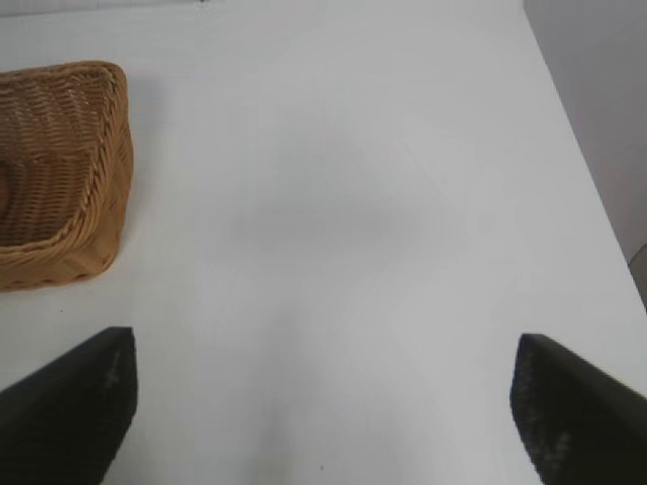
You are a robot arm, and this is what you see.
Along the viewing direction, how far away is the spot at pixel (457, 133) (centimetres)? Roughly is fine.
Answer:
49 centimetres
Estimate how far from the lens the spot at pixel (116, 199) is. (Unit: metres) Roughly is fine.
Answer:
0.41 metres
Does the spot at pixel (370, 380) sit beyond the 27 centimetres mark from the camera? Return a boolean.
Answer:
true
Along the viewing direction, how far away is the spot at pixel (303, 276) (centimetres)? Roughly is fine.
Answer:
40 centimetres
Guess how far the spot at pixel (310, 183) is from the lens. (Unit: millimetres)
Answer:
459 millimetres
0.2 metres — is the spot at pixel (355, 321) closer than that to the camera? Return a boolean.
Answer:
false
